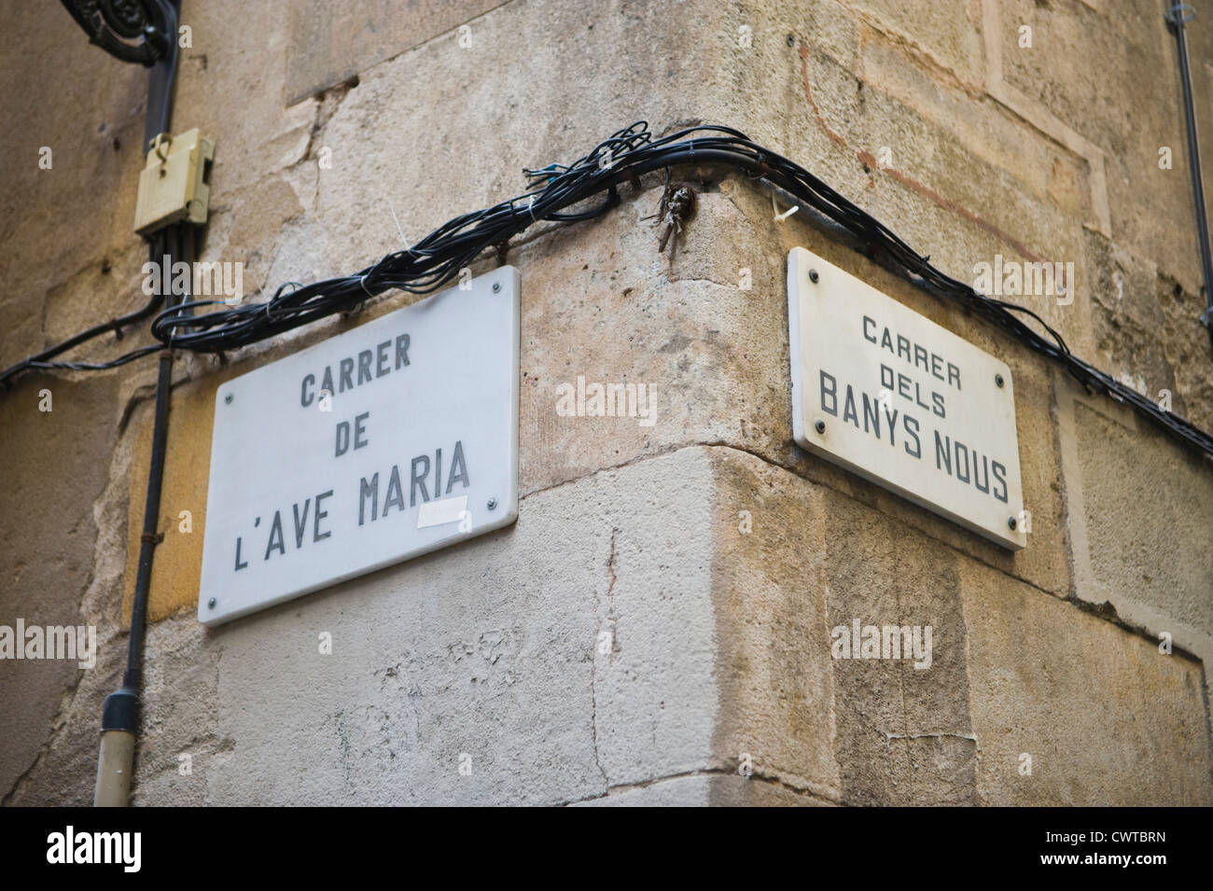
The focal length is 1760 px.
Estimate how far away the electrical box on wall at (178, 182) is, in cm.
418.0
